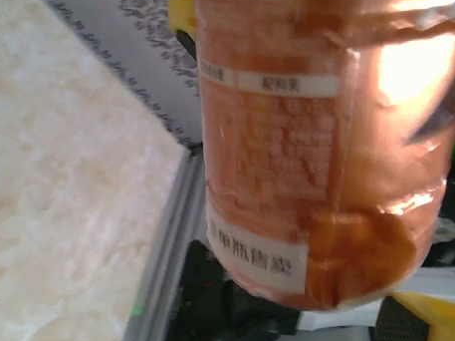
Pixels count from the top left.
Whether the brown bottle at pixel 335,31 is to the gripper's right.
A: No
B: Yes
B
